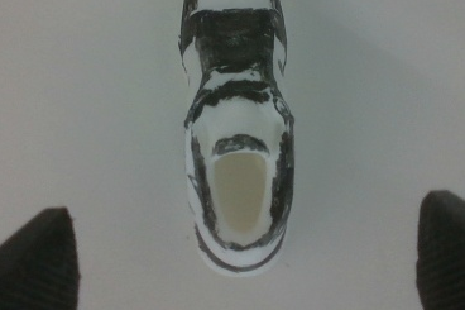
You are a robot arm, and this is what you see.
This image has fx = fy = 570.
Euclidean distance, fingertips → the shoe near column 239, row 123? around 11.5cm
